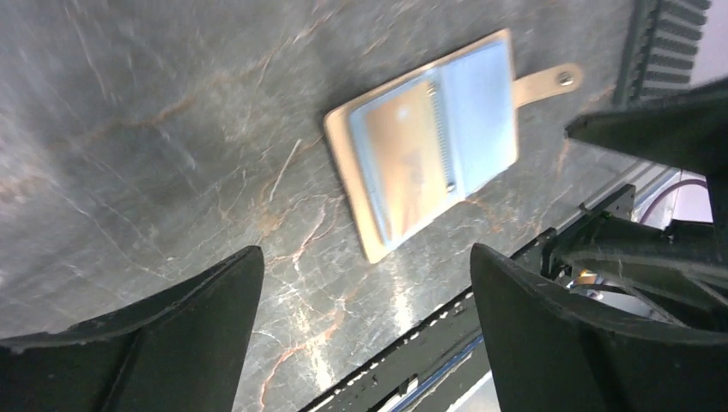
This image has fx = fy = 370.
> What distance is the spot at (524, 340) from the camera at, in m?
0.096 m
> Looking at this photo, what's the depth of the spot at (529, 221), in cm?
35.7 cm
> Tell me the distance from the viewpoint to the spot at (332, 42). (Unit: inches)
7.4 in
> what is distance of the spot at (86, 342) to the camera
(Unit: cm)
5.8 cm
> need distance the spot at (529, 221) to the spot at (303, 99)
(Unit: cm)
26.1 cm
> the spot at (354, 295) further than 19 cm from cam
Yes
